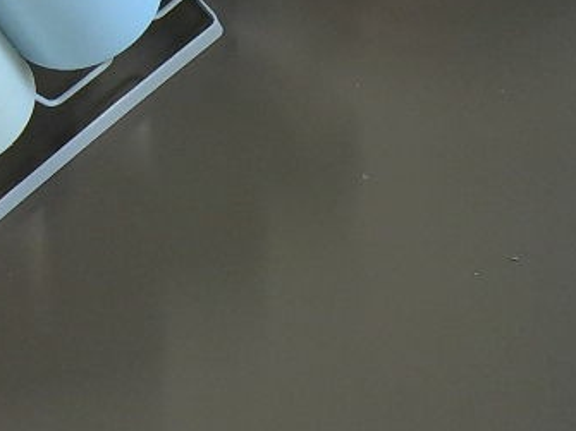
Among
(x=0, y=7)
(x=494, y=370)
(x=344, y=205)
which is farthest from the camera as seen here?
(x=344, y=205)

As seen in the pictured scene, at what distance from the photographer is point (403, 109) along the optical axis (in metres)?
0.432

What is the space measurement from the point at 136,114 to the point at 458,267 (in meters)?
0.195

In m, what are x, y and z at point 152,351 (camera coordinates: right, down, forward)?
(-0.069, 0.070, 0.427)

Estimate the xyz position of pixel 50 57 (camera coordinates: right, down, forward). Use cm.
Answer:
(-10.2, -6.9, 36.3)

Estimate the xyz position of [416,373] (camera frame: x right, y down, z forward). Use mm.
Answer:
(65, 81, 403)

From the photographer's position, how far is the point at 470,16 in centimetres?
43.7

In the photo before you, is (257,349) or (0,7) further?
(257,349)

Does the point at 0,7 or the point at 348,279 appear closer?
the point at 0,7

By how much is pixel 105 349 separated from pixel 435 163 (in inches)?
7.79

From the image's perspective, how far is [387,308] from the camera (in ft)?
1.352

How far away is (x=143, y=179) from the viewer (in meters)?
0.447

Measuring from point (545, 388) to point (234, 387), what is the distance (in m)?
0.158

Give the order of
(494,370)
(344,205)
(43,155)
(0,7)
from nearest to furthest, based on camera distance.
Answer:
1. (0,7)
2. (494,370)
3. (344,205)
4. (43,155)

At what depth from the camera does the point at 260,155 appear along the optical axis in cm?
43.9

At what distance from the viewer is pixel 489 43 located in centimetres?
43.2

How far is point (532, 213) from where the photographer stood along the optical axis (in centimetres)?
41.0

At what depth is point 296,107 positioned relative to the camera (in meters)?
0.442

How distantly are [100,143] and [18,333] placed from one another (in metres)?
0.109

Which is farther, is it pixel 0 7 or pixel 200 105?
pixel 200 105

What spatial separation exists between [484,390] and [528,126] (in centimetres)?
14.3

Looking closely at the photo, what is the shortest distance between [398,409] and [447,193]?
0.115m

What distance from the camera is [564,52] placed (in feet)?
1.393
